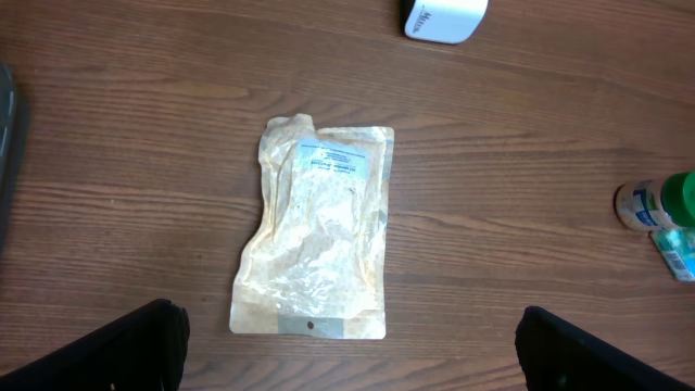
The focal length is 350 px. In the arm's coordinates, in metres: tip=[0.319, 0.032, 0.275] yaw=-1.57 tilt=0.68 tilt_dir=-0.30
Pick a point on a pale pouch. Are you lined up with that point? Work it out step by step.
Pale pouch: pixel (307, 291)
Spot straight below the gripper: (285, 278)
Offset right in the image ≈ 0.022 m
Offset up in the image ≈ -0.012 m
Image right, in the arm's axes = (cos(yaw), sin(yaw)) = (cos(-1.57), sin(-1.57)) = (0.001, -1.000)
Image up, in the arm's axes = (-sin(yaw), cos(yaw)) = (1.000, 0.001)
Move = offset right * image right + offset up * image up = 0.022 * (0.001, -1.000) + (-0.012) * (1.000, 0.001) = (-0.012, -0.022) m
Goal = tip + move = (0.319, 0.032) + (-0.012, -0.022) = (0.307, 0.010) m
Distance to move = sqrt((-0.012)^2 + (-0.022)^2) = 0.025 m
Lined up (within 0.02 m)? 0.025 >= 0.02, so no
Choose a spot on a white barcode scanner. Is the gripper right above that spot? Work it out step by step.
White barcode scanner: pixel (442, 21)
Spot straight below the gripper: (285, 278)
Offset right in the image ≈ 0.168 m
Offset up in the image ≈ 0.299 m
Image right, in the arm's axes = (cos(yaw), sin(yaw)) = (cos(-1.57), sin(-1.57)) = (0.001, -1.000)
Image up, in the arm's axes = (-sin(yaw), cos(yaw)) = (1.000, 0.001)
Move = offset right * image right + offset up * image up = 0.168 * (0.001, -1.000) + 0.299 * (1.000, 0.001) = (0.299, -0.168) m
Goal = tip + move = (0.319, 0.032) + (0.299, -0.168) = (0.618, -0.136) m
Distance to move = sqrt(0.299^2 + (-0.168)^2) = 0.343 m
Lined up (within 0.02 m)? 0.343 >= 0.02, so no
